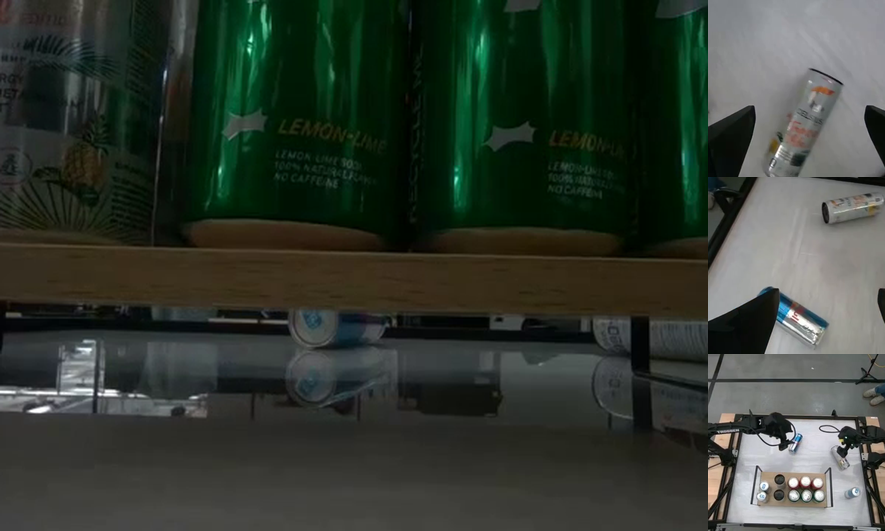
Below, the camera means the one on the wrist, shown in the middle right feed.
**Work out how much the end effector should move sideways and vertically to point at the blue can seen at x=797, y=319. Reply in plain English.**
Needs 38 millimetres to the left and 122 millimetres down to point at the blue can seen at x=797, y=319.

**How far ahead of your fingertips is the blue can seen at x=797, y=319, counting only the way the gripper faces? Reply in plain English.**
Approx. 129 millimetres.

